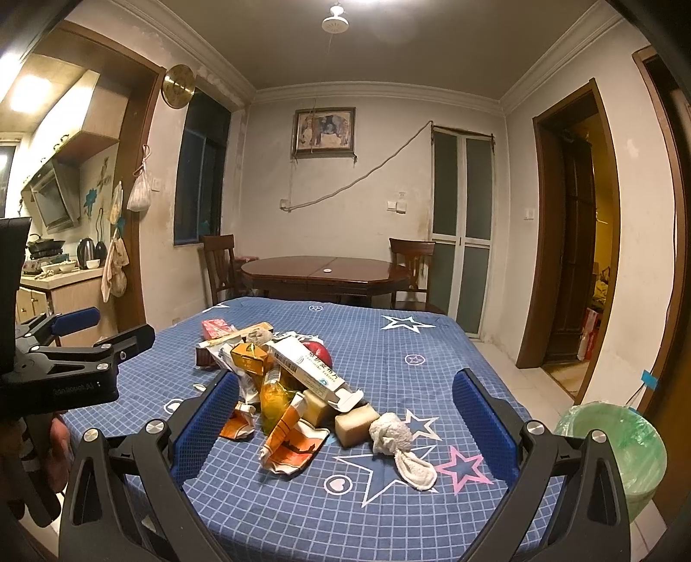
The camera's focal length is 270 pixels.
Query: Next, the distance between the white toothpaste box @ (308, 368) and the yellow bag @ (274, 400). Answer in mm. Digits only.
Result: 58
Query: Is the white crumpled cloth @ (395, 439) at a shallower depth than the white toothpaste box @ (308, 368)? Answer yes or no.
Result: yes
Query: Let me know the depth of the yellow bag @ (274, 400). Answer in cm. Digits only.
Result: 27.9
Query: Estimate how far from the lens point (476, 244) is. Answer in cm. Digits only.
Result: 233.0
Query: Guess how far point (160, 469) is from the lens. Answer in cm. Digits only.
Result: 4.6
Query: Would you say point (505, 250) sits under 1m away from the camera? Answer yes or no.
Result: no
